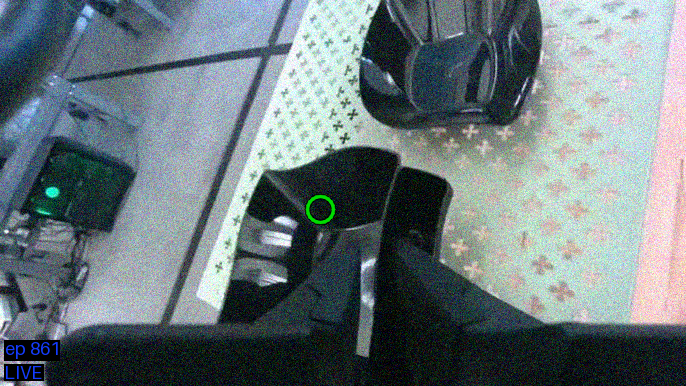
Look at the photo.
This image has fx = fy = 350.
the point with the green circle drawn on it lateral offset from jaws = left 0.020 m
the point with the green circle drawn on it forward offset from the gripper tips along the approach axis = 0.040 m
